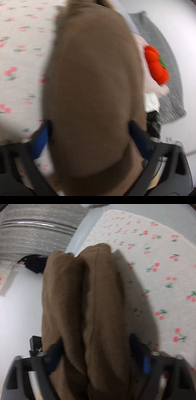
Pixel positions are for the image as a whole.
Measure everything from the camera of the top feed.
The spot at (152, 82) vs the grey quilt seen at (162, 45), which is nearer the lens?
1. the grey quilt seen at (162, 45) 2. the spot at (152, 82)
2
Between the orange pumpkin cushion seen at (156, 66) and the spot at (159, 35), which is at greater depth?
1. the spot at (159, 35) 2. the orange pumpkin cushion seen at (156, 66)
1
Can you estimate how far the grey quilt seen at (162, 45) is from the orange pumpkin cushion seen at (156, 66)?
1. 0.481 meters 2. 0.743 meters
2
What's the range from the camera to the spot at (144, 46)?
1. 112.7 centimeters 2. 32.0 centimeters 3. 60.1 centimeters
3
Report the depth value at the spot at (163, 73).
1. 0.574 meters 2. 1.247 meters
1
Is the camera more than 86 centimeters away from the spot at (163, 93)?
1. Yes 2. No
2
